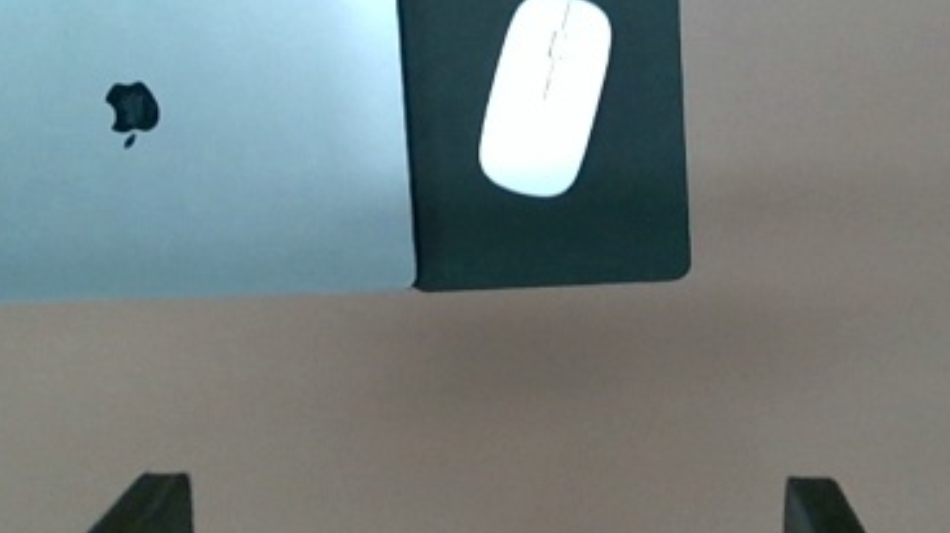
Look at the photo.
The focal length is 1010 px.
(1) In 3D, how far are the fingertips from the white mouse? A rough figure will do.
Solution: 404 millimetres
